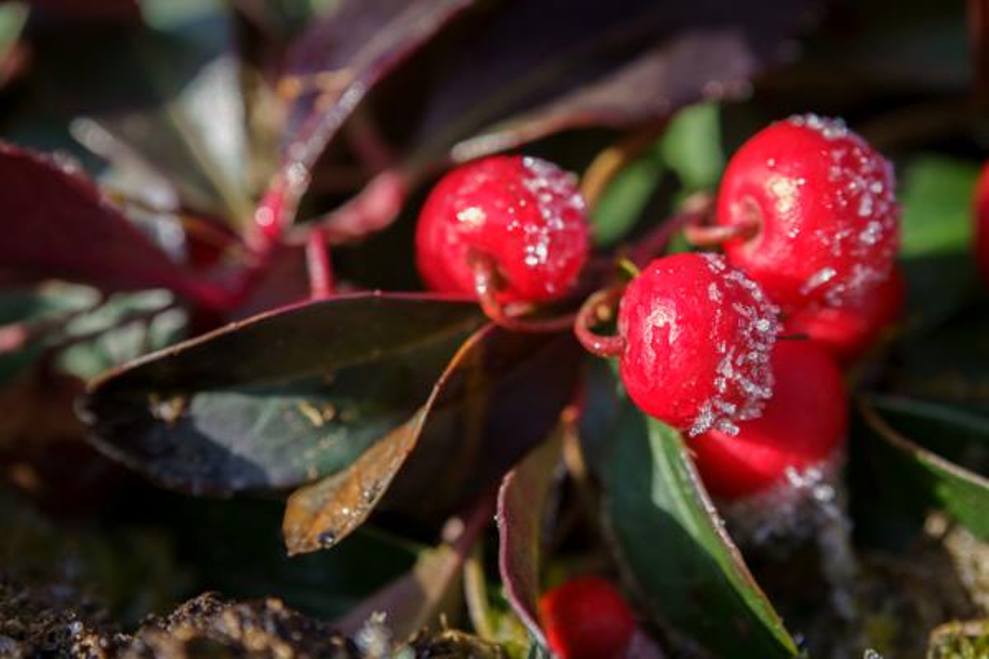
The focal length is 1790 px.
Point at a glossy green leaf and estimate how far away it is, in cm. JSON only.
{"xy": [276, 392], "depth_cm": 9.9}
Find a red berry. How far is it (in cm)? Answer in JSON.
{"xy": [811, 211], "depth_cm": 9.3}
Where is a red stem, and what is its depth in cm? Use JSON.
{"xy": [500, 310], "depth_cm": 9.6}
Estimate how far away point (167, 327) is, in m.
0.12
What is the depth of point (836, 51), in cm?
12.8
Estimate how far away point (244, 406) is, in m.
0.10
